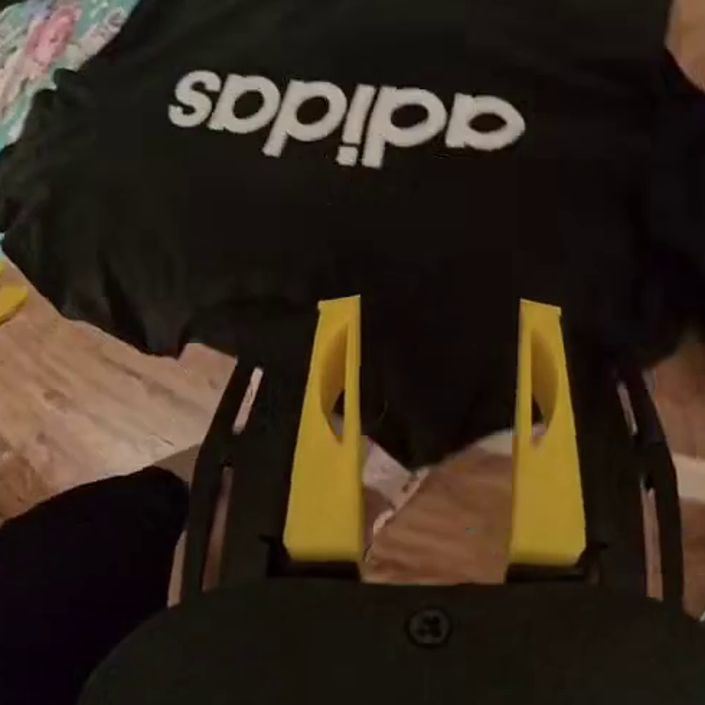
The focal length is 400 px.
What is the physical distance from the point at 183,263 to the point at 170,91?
154 millimetres

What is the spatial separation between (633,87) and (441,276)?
192 millimetres

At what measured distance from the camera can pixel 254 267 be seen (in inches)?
10.01

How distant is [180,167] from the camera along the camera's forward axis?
0.272 m

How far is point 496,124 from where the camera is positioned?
0.720 ft

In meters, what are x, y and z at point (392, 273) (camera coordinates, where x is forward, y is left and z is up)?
(0.234, -0.023, 0.046)

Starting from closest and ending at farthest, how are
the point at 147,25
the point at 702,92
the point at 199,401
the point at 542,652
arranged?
the point at 542,652 → the point at 702,92 → the point at 147,25 → the point at 199,401

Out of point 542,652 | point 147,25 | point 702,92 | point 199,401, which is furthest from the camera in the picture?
point 199,401

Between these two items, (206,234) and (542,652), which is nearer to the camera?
(542,652)

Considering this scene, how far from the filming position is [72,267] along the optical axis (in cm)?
30.4

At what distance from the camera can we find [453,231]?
22.6cm

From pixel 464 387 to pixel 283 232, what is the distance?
5.78 inches

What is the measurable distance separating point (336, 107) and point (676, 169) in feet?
0.767

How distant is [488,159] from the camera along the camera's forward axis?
0.222 m

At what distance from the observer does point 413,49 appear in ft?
0.750

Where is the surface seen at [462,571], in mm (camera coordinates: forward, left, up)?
(836, -231, -506)

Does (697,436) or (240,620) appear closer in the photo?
(240,620)

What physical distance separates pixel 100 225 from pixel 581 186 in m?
0.355

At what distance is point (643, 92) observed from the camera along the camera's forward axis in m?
0.188

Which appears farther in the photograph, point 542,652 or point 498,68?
point 498,68

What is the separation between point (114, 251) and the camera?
0.288 meters

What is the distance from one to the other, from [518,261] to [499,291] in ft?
0.071

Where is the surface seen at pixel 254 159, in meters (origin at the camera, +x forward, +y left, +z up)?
(0.259, 0.072, 0.130)
